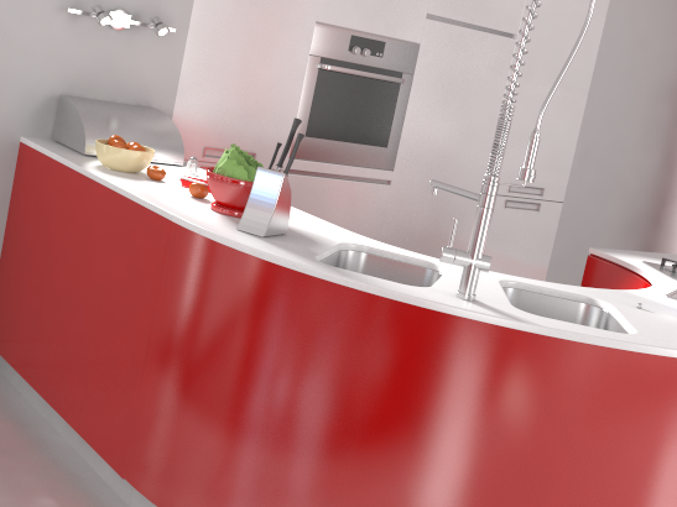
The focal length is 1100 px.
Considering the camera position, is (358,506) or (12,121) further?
(12,121)

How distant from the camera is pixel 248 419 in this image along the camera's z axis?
2857mm

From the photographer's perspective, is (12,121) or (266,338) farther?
(12,121)

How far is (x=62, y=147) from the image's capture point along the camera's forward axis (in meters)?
3.91

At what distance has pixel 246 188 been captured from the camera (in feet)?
10.4

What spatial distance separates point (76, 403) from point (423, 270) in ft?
3.92

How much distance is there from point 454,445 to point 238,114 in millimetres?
2204

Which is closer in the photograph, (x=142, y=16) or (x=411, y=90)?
(x=142, y=16)

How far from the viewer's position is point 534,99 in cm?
551

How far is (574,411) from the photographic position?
8.76ft

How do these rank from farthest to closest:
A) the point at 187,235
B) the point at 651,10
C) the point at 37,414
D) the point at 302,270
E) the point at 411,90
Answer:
the point at 651,10, the point at 411,90, the point at 37,414, the point at 187,235, the point at 302,270

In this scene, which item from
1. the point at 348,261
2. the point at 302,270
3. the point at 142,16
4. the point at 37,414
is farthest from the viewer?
the point at 142,16

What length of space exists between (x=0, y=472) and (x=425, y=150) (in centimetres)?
262

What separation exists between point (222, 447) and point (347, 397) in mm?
402

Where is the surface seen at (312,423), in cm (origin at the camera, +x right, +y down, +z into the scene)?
(-7, 42, 277)

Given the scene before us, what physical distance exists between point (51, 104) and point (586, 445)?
2347 millimetres

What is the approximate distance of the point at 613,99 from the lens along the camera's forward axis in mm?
5864

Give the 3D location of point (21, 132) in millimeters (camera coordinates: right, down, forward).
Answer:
(-1167, -443, 3973)

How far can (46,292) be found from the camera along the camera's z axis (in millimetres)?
3709

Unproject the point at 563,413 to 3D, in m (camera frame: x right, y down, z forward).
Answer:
(0.53, 0.38, 2.67)

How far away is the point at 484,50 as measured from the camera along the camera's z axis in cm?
522

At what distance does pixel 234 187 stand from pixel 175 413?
662 mm

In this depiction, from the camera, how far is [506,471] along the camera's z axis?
269 cm
